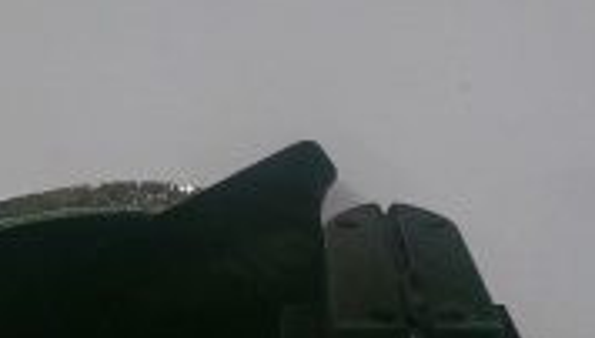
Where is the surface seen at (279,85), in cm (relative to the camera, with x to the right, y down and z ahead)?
(-0.6, -2.7, 23.9)

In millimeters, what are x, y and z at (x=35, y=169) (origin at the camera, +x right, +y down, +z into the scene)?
(-78, 0, 219)

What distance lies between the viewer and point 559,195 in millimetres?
206

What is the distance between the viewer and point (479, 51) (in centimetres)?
24.8

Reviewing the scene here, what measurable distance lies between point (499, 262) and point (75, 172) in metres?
0.124

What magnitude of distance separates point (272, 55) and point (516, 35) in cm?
8.5

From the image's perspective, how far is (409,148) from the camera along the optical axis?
21.9 centimetres

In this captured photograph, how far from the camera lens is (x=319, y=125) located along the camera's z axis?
22.7 cm

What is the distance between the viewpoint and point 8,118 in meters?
0.233

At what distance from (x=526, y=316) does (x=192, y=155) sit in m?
0.106

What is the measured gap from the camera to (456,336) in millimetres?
73

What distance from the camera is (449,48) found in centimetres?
25.0

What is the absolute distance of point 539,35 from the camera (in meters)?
0.253

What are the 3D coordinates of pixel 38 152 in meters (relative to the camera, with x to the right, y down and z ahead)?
(-0.078, -0.005, 0.223)

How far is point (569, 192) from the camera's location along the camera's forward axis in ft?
0.677
